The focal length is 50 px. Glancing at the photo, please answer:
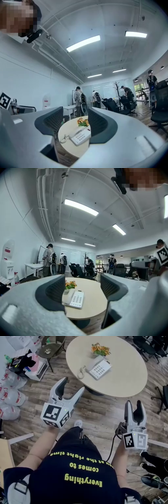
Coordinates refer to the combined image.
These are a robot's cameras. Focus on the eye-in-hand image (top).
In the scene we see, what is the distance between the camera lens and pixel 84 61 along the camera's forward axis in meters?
3.51

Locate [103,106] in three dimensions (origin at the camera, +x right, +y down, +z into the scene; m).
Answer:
(1.890, 2.111, 4.352)

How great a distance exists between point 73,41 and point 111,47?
223.4cm

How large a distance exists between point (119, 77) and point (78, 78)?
3.99m

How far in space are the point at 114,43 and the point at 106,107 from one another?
3.52 meters

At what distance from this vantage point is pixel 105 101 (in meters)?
2.27

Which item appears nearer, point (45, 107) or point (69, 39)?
point (45, 107)

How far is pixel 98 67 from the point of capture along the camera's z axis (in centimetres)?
428.4

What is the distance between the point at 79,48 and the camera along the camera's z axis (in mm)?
2389

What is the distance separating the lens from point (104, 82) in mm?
4889

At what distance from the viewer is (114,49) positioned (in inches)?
104.54

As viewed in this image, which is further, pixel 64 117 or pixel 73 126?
pixel 64 117

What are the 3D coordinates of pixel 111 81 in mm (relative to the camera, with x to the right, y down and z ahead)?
(2695, -267, 4730)

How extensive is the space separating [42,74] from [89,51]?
2.81 metres

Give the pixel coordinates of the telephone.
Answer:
(80,136)

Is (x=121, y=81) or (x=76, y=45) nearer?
(x=76, y=45)

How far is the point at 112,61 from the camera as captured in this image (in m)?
3.83

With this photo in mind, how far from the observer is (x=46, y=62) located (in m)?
1.86
